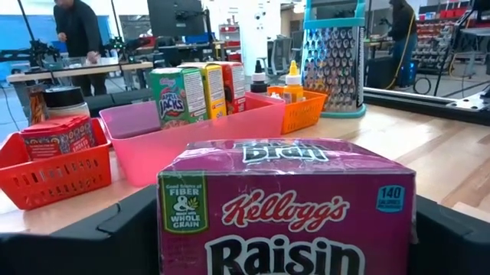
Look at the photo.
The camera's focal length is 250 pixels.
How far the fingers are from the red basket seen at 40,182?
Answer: 28.1 cm
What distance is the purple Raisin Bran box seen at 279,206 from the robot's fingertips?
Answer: 4.8 cm
